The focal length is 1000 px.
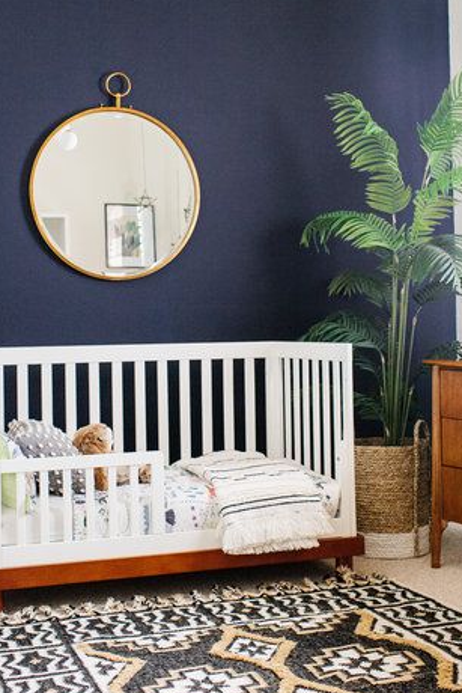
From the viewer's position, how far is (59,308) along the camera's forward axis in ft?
13.2

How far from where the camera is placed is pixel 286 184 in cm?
436

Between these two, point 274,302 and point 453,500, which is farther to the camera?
point 274,302

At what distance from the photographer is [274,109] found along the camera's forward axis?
171 inches

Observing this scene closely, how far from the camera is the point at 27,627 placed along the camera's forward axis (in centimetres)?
285

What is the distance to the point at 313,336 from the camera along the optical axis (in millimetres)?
3920

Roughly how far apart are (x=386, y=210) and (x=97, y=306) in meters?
1.22

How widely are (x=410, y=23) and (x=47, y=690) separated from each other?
11.2 ft

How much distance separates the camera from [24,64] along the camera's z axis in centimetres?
395

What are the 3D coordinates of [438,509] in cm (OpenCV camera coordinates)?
(71, 55, 345)

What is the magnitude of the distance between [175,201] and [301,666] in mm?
2203

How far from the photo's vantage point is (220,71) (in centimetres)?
424

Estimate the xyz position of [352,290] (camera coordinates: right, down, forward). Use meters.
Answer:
(0.49, -0.23, 4.06)

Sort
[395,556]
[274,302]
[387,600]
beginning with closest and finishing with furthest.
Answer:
[387,600]
[395,556]
[274,302]

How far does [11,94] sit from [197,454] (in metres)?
1.65

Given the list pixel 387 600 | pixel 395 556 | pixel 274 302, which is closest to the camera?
pixel 387 600

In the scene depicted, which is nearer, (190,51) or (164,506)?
(164,506)

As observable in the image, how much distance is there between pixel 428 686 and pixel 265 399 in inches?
78.2

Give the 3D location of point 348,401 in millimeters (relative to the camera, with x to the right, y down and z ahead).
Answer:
(391, 182, 3352)

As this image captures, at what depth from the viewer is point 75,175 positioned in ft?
13.1

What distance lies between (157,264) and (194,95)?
75 centimetres

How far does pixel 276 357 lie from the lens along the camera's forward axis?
3.98m

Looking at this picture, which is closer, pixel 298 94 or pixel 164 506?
pixel 164 506
